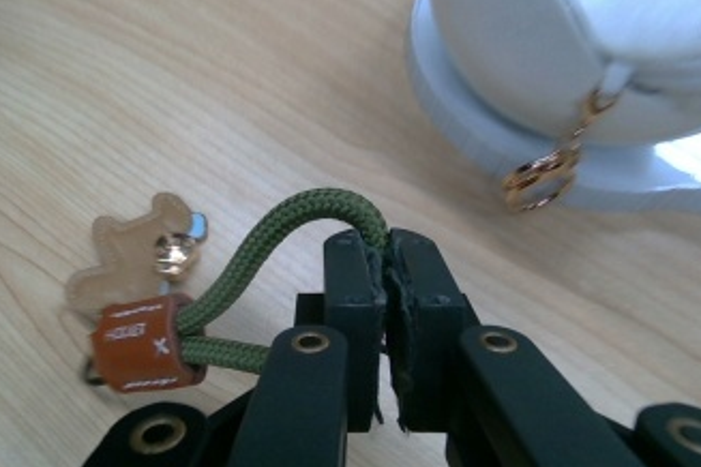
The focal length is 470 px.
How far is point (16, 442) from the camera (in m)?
0.152
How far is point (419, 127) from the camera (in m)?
0.212
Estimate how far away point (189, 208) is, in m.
0.191
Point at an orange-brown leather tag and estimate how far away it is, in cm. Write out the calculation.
Location: (138, 365)
Edges: (138, 302), (153, 389)
Apparent size = √((153 − 138)² + (389 − 302)²) = 88 px
Real size ≈ 2.8 cm
Depth = focal length × real size / apparent size = 470 × 2.8 / 88 = 15.0 cm
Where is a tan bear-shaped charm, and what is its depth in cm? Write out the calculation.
Location: (146, 249)
Edges: (70, 279), (204, 226)
Apparent size = √((204 − 70)² + (279 − 226)²) = 144 px
Real size ≈ 5.3 cm
Depth = focal length × real size / apparent size = 470 × 5.3 / 144 = 17.3 cm
